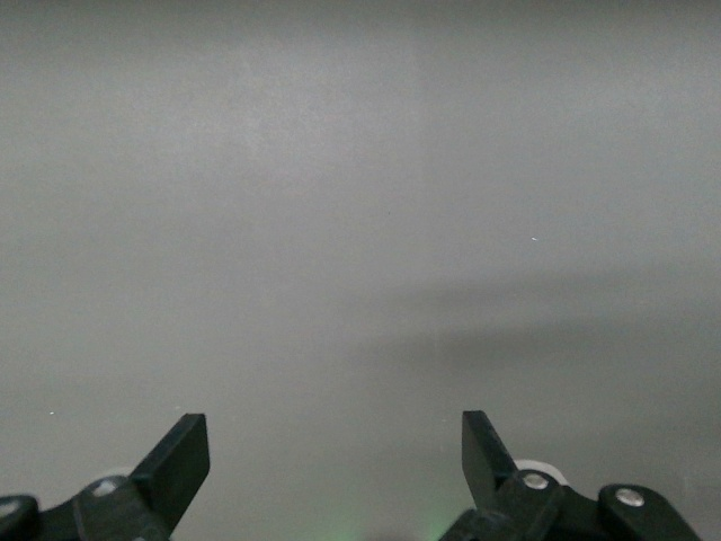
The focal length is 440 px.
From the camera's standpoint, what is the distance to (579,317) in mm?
588

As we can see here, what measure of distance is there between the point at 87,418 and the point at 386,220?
20.37 inches

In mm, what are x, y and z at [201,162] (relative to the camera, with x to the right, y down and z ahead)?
(-209, -144, 557)

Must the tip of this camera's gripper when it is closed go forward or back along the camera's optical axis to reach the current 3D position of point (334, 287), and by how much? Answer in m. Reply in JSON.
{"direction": "forward", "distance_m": 0.421}

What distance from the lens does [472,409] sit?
24.21 inches

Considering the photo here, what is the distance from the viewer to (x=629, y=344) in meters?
0.594

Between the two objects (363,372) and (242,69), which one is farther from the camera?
(363,372)

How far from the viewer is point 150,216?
57.1cm

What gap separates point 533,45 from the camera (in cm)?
52.5

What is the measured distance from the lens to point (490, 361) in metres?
0.601

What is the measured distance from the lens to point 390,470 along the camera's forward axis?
636 millimetres

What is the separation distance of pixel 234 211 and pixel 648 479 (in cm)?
70.1

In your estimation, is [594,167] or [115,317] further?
[115,317]

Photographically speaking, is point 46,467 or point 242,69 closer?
point 242,69

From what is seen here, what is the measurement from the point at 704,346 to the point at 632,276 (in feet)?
0.481

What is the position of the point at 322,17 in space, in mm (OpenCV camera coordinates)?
(-50, -311, 522)

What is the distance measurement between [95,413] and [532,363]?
62.7 centimetres

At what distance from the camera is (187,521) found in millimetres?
659

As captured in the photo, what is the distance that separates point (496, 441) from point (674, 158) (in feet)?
1.910

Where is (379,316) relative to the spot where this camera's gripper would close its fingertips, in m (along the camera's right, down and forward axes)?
(0.031, -0.007, 0.428)

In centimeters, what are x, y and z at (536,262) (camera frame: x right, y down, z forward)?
(22.8, -1.8, 57.4)

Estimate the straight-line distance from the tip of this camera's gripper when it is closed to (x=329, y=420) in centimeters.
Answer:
48.2

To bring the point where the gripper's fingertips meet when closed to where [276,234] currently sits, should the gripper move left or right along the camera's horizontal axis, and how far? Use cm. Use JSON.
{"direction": "left", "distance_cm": 10.4}

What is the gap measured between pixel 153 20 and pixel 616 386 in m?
0.770

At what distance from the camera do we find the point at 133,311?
0.596 meters
